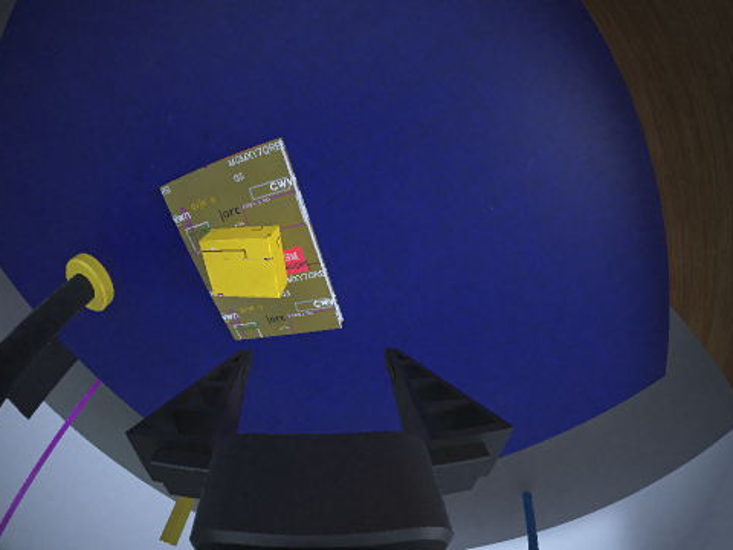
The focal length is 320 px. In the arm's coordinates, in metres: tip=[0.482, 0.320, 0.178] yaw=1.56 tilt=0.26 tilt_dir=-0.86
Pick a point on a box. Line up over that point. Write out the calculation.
Box: at (245, 262)
Going straight down, the gripper lands at: (357, 208)
Offset right in the picture ~ -0.094 m
Offset up in the picture ~ -0.039 m
Picture right, in the arm's axes = (cos(yaw), sin(yaw)) = (cos(1.56), sin(1.56)) = (0.011, 1.000)
Picture up, in the arm's axes = (-sin(yaw), cos(yaw)) = (-1.000, 0.011)
Move = offset right * picture right + offset up * picture up = -0.094 * (0.011, 1.000) + (-0.039) * (-1.000, 0.011) = (0.038, -0.094) m
New position = tip + move = (0.482, 0.320) + (0.038, -0.094) = (0.520, 0.226) m
Length of the move = sqrt(0.038**2 + (-0.094)**2) = 0.101 m
Lined up before the move (within 0.02 m)? 0.101 >= 0.02, so no
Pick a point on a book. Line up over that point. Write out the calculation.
Book: at (248, 203)
Going straight down, the gripper lands at: (357, 208)
Offset right in the picture ~ -0.098 m
Offset up in the picture ~ 0.005 m
Picture right, in the arm's axes = (cos(yaw), sin(yaw)) = (cos(1.56), sin(1.56)) = (0.011, 1.000)
Picture up, in the arm's axes = (-sin(yaw), cos(yaw)) = (-1.000, 0.011)
Move = offset right * picture right + offset up * picture up = -0.098 * (0.011, 1.000) + 0.005 * (-1.000, 0.011) = (-0.006, -0.098) m
New position = tip + move = (0.482, 0.320) + (-0.006, -0.098) = (0.476, 0.222) m
Length of the move = sqrt((-0.006)**2 + (-0.098)**2) = 0.098 m
Lined up before the move (within 0.02 m)? 0.098 >= 0.02, so no
